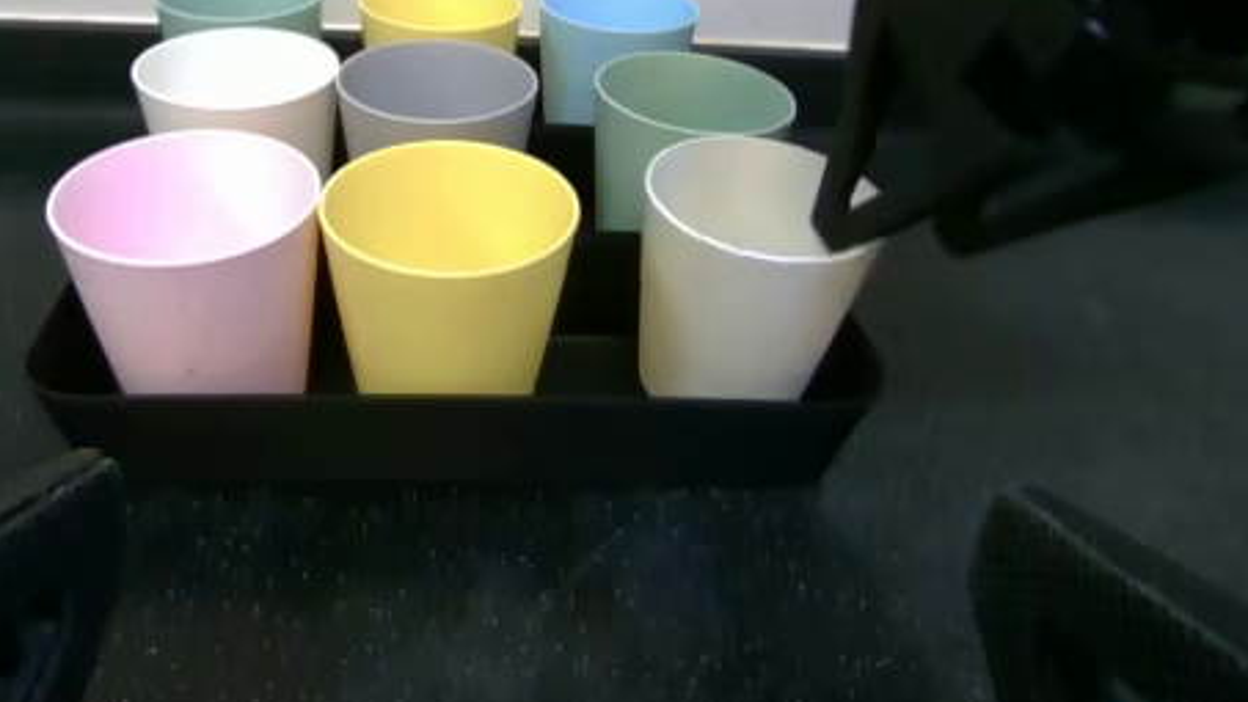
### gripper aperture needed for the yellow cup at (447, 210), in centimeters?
6.4 centimeters

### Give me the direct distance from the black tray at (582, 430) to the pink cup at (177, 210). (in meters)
0.143 meters

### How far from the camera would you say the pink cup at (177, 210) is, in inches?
11.0 inches

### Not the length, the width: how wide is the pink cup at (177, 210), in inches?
2.5 inches

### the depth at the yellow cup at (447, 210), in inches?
11.5 inches

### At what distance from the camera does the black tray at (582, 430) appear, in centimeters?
26.6 centimeters

